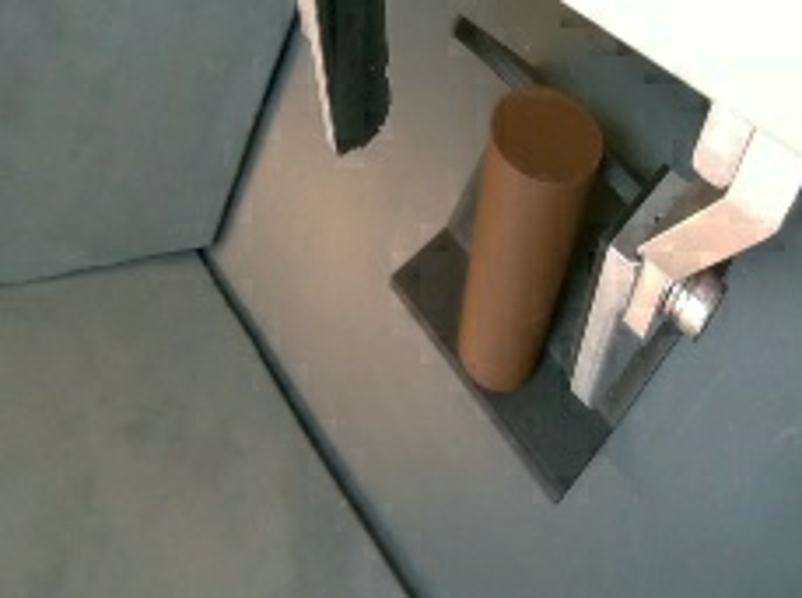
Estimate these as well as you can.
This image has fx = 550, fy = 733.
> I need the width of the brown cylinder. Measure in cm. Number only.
3.6
